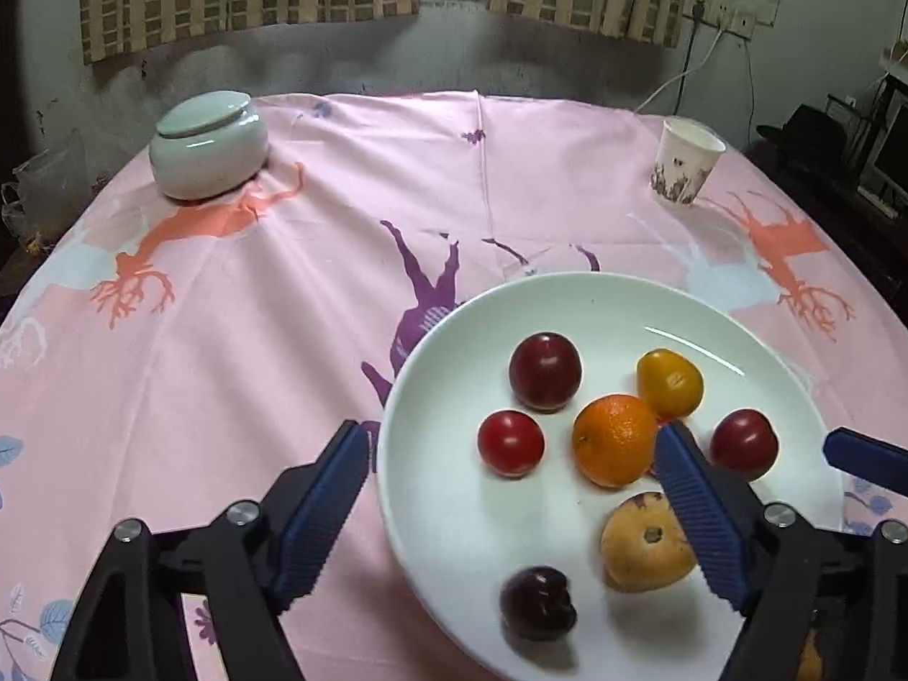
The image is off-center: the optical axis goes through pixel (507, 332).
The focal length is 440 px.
(1) With the camera at the origin and axes x right, y down, z forward, what are the coordinates of the paper cup in centimeters?
Solution: (18.0, -15.8, 40.2)
